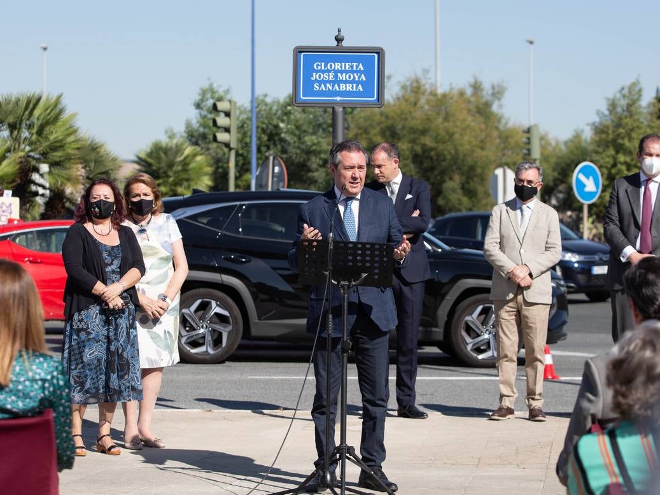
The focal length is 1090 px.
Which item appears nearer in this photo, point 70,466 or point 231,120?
point 70,466

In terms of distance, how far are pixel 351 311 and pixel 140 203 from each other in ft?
7.14

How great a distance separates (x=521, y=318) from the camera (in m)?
8.64

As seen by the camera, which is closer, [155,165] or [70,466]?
[70,466]

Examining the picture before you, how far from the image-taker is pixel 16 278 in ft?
12.0

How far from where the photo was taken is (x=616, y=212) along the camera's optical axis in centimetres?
768

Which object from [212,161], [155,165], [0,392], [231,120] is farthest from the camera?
[212,161]

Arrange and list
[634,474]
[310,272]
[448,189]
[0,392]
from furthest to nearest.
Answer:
[448,189]
[310,272]
[0,392]
[634,474]

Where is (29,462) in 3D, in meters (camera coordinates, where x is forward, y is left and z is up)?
(3.70, 1.01, -0.72)

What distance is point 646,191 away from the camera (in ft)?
25.0

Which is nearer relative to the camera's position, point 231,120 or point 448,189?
point 231,120

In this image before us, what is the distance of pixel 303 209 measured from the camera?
6276mm

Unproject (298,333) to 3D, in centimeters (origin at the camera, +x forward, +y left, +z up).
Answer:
(1179, 34, -92)

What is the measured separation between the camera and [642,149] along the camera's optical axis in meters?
7.57

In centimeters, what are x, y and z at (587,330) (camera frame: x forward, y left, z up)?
(1615, -381, -123)

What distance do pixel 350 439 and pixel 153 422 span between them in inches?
69.0

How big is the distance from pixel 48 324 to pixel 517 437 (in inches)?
405

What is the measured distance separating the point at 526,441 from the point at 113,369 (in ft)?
9.44

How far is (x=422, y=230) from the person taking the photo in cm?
836

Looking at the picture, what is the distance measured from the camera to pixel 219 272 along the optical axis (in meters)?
11.8

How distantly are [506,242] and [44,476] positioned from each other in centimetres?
555

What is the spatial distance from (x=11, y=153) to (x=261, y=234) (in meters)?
11.2

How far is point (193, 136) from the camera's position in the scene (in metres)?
51.3
